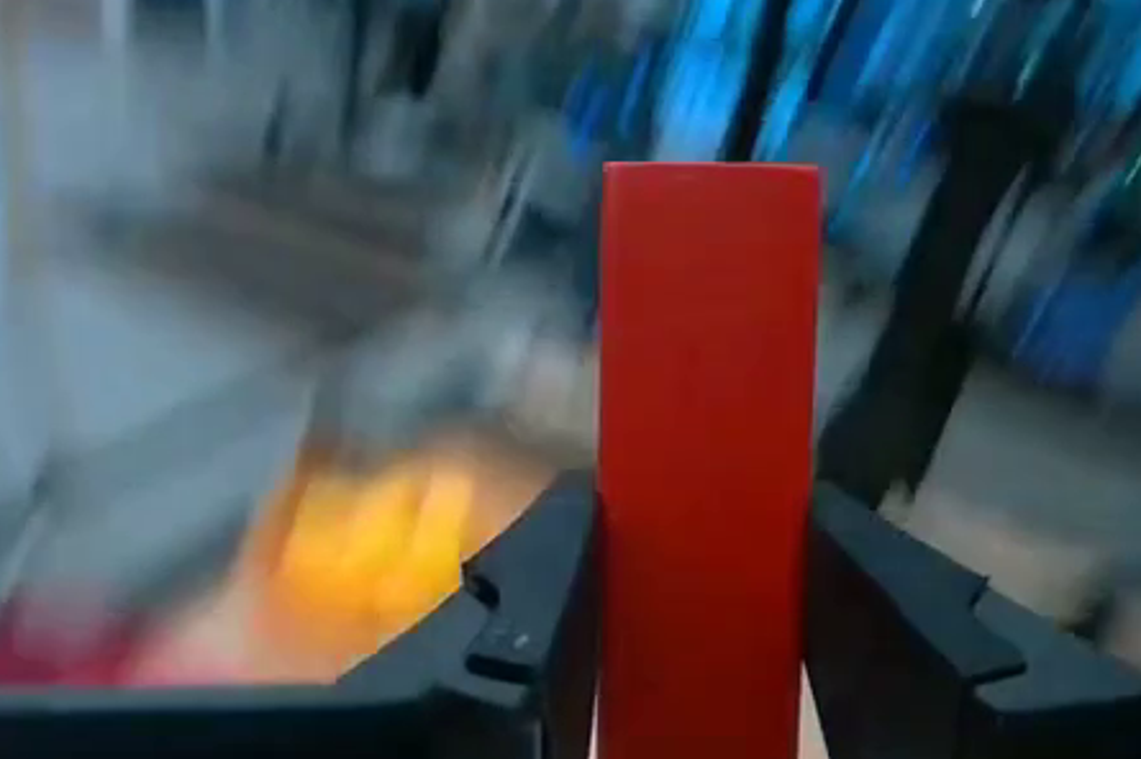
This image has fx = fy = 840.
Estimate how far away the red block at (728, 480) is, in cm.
9.1
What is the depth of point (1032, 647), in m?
0.064
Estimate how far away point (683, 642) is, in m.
0.091
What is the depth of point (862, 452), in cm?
63.5
